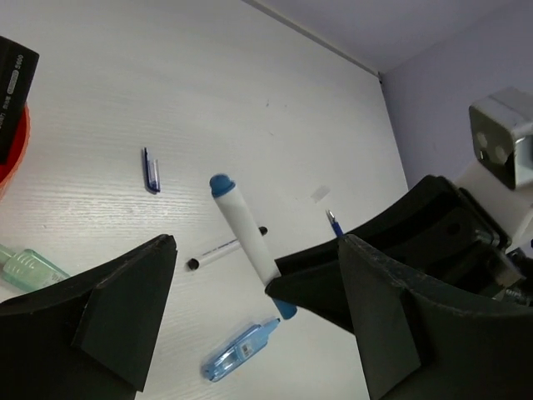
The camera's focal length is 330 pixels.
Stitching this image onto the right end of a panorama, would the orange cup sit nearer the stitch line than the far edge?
Yes.
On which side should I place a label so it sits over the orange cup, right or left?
Left.
